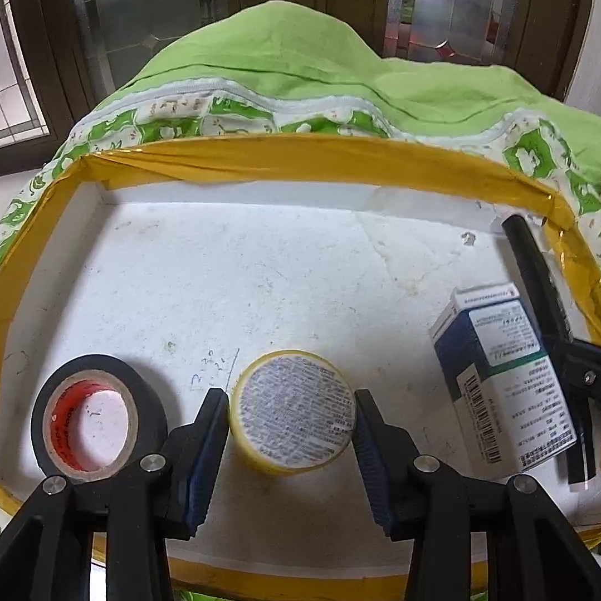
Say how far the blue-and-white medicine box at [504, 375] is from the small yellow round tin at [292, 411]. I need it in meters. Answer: 0.079 meters.
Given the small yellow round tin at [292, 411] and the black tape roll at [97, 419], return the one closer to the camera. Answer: The small yellow round tin.
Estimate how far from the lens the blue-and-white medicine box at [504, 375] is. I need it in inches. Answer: 4.2 inches.
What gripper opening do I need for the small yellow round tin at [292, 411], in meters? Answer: 0.039 meters.
